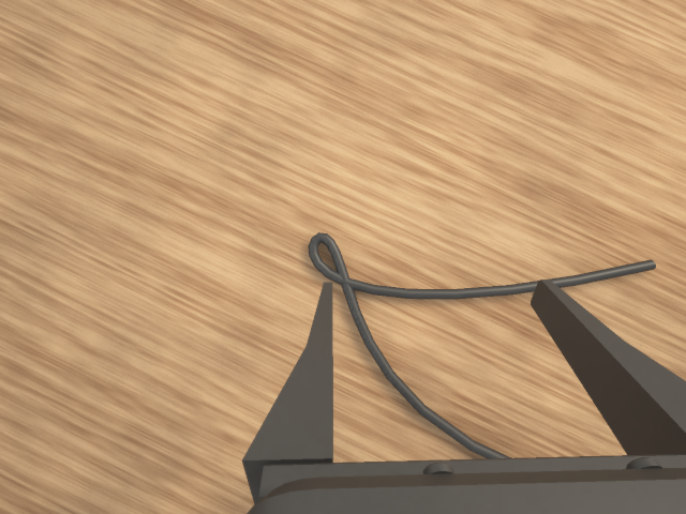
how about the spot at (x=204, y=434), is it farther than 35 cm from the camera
No
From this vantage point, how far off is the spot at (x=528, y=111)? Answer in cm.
20.9
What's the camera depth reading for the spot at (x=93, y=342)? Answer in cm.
20.1
